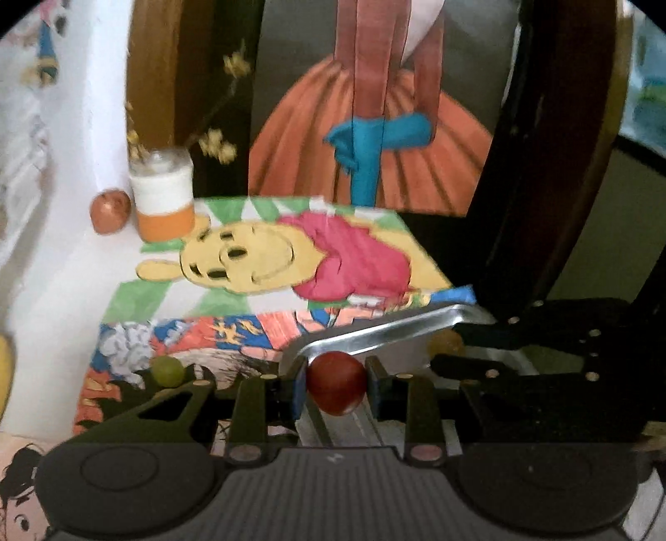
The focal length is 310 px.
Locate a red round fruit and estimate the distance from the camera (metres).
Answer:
(336, 387), 0.137 metres

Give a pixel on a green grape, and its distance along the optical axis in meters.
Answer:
[167, 369], 0.195 meters

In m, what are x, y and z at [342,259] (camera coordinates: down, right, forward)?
(-0.034, 0.008, 0.361)

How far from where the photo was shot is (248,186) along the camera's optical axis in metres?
0.65

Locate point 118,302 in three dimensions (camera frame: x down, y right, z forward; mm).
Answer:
(14, -219, 256)

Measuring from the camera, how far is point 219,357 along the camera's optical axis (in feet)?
0.76

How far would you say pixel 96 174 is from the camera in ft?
1.14

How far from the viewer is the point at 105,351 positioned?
0.687ft

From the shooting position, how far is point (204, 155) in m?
0.56

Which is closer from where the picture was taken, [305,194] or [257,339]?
[257,339]

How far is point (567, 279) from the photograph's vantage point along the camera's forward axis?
0.61 m

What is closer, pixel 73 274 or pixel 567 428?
pixel 567 428

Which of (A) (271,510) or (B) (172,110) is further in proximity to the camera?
(B) (172,110)

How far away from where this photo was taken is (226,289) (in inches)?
11.76

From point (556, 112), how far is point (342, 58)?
558 millimetres

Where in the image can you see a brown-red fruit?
[109, 210]

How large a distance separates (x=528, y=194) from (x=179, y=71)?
0.85m

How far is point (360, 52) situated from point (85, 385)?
2.270 ft

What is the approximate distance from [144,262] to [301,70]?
0.48m

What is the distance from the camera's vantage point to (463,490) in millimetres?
43

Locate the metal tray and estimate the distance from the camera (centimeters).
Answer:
(375, 333), 25.9 centimeters

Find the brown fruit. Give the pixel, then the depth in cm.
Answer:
(446,342), 20.5 cm
